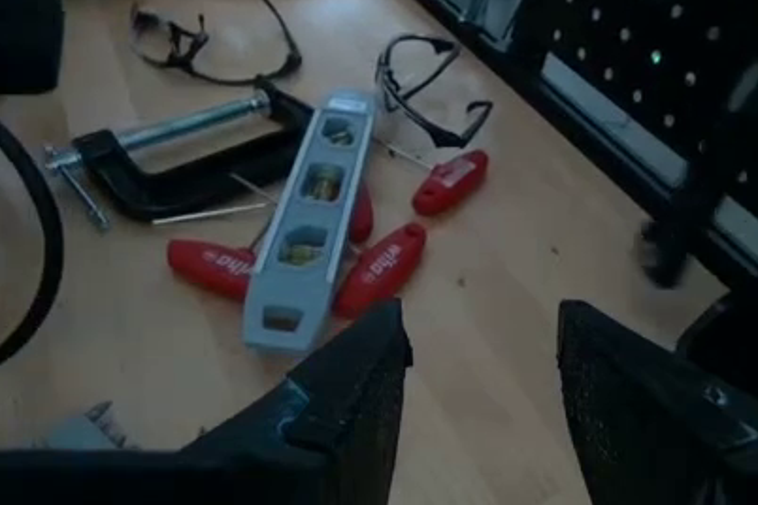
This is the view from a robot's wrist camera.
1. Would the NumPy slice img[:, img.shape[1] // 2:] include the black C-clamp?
No
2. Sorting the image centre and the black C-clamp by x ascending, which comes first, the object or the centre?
The object
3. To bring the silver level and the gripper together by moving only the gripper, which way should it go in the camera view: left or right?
Left
